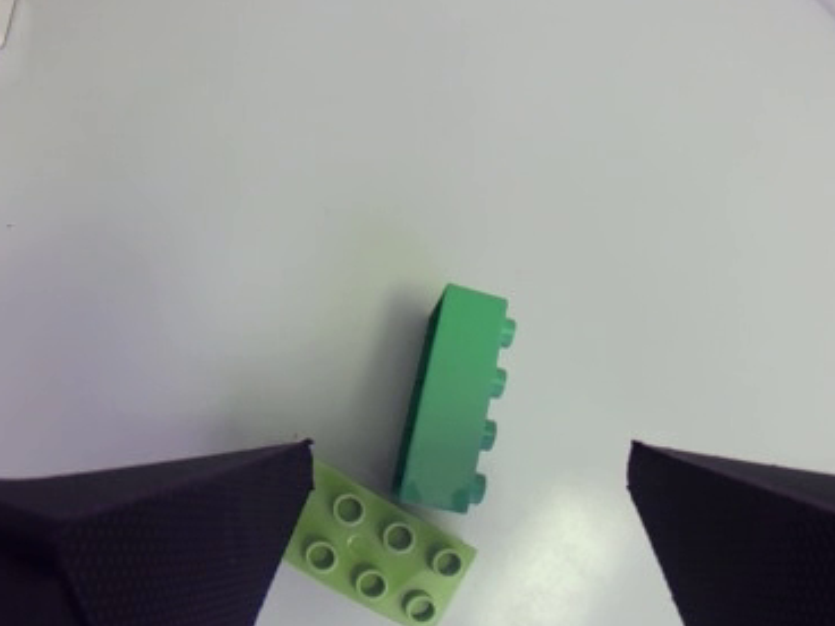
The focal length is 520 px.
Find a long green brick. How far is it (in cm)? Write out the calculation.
Location: (448, 436)
Endpoints: (435, 507), (478, 291)
Size in the image = √((478 − 435)² + (507 − 291)²) = 220 px
True size ≈ 6.2 cm
Distance from the camera = focal length × true size / size in the image = 520 × 6.2 / 220 = 14.7 cm
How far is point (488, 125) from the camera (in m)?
0.207
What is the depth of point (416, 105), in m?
0.201
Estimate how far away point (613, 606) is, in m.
0.163
